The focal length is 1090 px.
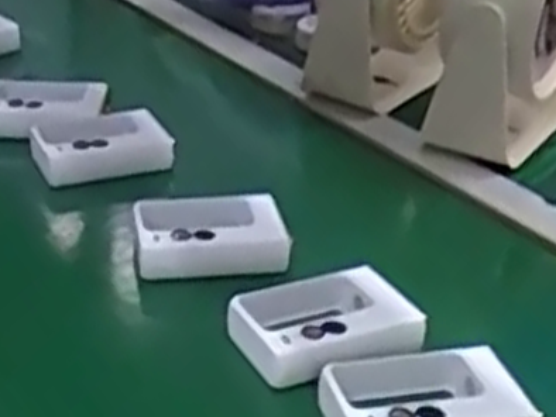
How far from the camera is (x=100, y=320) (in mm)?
1161

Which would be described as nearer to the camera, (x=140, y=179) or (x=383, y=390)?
(x=383, y=390)

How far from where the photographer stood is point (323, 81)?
894mm

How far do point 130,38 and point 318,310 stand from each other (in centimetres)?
64.8

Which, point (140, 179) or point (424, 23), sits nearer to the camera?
point (140, 179)

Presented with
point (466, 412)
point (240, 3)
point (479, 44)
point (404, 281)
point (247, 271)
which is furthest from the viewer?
point (240, 3)

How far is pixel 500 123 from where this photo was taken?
803 mm

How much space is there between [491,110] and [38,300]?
51.9 cm

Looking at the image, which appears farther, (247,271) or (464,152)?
(464,152)

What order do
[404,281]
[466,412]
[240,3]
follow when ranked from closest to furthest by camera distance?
[466,412] → [404,281] → [240,3]

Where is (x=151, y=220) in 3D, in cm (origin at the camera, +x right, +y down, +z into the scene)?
(-8.1, 0.7, 69.8)

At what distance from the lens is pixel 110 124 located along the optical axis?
799 millimetres

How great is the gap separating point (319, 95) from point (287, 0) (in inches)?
6.71

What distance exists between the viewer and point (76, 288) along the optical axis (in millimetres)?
1120

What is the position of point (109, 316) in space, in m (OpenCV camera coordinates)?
(-0.181, 0.116, 1.165)

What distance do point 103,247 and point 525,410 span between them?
2.083 ft

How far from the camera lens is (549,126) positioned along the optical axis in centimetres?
88.3

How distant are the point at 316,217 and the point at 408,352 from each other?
340 millimetres

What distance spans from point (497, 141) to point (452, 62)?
65 millimetres

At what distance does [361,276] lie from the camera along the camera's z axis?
25.95 inches

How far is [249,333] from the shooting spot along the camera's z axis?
0.61 metres

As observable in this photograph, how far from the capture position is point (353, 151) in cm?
92.4

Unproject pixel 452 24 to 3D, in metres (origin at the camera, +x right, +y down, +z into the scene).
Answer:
(0.120, -0.127, 0.794)
